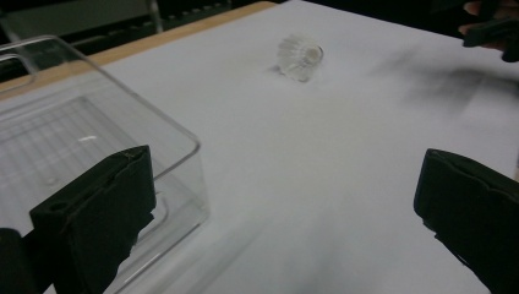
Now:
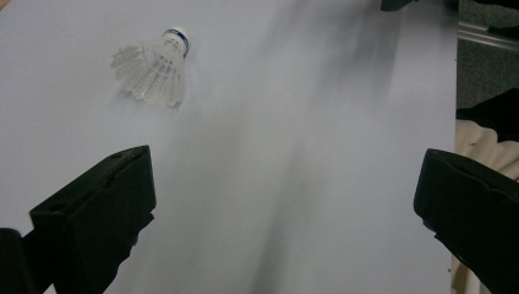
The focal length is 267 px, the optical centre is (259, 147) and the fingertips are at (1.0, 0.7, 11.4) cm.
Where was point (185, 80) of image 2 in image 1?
[314, 73]
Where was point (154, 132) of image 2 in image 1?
[281, 94]
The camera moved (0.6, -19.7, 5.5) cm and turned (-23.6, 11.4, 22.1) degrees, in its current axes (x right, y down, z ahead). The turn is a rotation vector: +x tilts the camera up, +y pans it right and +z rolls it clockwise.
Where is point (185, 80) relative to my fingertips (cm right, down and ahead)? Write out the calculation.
Match in image 1: (314, 73)
Lens distortion: small
Without the rotation = (314, 73) rotated by (23.6, -11.4, -22.1) degrees = (204, -75)
Disparity in y = -75 - 80 = -155 px
Pixels from centre = -75 - 147 = -222 px
Depth = (focal length * move down - pixels from centre * move ahead) / disparity = (267 * (-19.7) - (-222) * 5.5) / (-155) = (-5259.9 - (-1221)) / (-155) = -4038.9 / (-155) = 26.1 cm
Right of the camera = (x - centre x) * depth / focal length = (185 - 259) * 26.1 / 267 = -7.2 cm
Down from the camera = (y - centre y) * depth / focal length = (80 - 147) * 26.1 / 267 = -6.5 cm
Offset = (right, down, depth) - fingertips = (-7.2, -6.5, 26.1) - (1.0, 0.7, 11.4) = (-8.2, -7.2, 14.7) cm
Is that point where the fingertips would close? no
